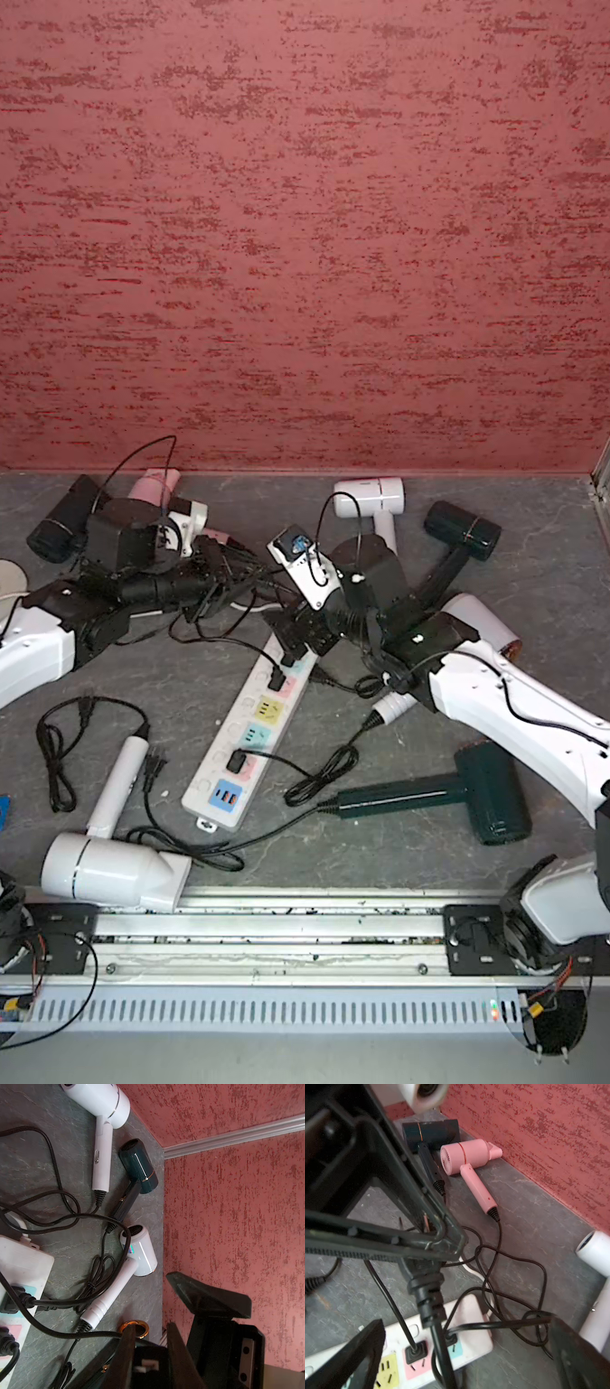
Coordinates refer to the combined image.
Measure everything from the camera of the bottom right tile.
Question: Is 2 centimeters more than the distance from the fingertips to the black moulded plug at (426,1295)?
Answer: No.

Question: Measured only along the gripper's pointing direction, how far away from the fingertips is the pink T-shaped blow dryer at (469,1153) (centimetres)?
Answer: 39.4 centimeters.

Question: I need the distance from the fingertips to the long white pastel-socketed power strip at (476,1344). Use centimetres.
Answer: 17.5 centimeters.

